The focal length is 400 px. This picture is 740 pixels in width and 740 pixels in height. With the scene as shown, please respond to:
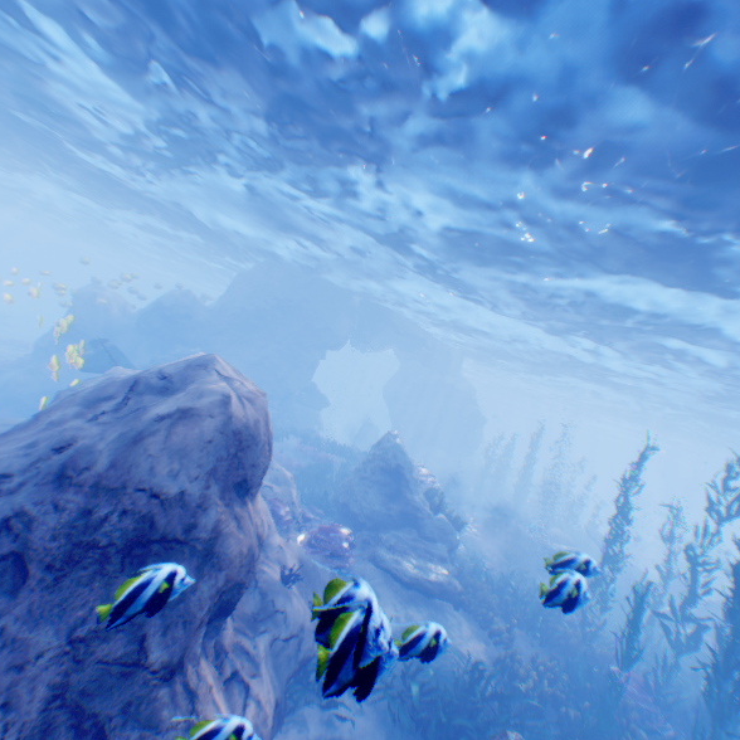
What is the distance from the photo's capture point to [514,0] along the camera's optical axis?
6.37 meters

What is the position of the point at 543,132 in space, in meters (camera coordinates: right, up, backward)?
(3.85, 5.29, -8.89)

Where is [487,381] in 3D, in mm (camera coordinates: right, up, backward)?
(16688, -1618, -57440)

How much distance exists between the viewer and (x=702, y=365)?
2046 centimetres

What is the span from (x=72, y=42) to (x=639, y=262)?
1828 centimetres

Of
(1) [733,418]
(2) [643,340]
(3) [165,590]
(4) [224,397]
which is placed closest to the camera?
(3) [165,590]

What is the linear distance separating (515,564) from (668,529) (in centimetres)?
706

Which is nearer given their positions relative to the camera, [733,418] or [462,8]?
[462,8]

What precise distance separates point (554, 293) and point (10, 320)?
5944 cm

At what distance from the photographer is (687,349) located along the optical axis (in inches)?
746

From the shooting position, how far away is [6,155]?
2535 cm

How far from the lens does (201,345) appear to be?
2788cm

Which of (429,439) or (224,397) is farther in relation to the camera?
(429,439)

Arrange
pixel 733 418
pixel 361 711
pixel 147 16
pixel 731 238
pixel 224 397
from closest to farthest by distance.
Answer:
pixel 224 397
pixel 361 711
pixel 147 16
pixel 731 238
pixel 733 418

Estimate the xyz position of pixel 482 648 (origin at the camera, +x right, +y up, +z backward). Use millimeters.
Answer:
(3103, -7678, -11330)

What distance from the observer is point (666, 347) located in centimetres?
1973

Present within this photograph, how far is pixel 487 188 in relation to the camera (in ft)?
38.2

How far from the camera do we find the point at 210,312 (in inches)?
1107

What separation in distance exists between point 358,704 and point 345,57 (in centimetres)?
1394

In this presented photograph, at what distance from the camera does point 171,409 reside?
5.52 meters

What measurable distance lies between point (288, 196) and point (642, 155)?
12840mm

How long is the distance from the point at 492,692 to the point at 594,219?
12.3 meters
